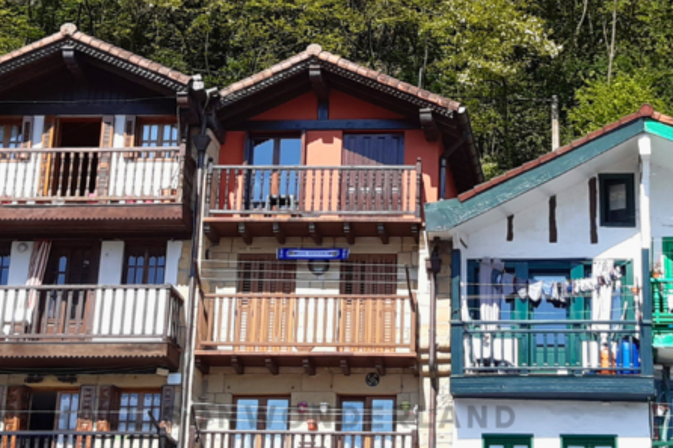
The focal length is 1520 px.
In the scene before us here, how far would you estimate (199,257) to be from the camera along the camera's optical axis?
85.6ft

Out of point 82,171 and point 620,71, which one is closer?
point 82,171

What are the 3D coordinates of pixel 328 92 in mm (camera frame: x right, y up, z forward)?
(-150, 2363, 27275)

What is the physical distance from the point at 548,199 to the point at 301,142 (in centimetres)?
455

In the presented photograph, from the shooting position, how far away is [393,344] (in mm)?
24586

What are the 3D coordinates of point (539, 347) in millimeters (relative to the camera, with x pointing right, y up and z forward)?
(3210, -1953, 24466)

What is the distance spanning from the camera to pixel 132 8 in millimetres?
39113

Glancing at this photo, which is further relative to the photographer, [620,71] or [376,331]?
[620,71]

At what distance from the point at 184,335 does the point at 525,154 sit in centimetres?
1466

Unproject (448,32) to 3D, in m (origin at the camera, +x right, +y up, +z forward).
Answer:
(2.78, 4.75, 37.64)

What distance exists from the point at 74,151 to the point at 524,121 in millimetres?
15549

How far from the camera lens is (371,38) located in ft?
128

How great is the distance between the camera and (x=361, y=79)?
26514mm

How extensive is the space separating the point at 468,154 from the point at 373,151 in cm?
221

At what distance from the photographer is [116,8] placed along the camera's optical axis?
39153 mm

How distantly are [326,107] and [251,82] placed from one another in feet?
5.59

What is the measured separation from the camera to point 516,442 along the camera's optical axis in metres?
24.5

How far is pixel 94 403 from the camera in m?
25.5

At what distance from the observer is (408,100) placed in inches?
1040

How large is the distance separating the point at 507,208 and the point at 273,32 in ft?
48.2
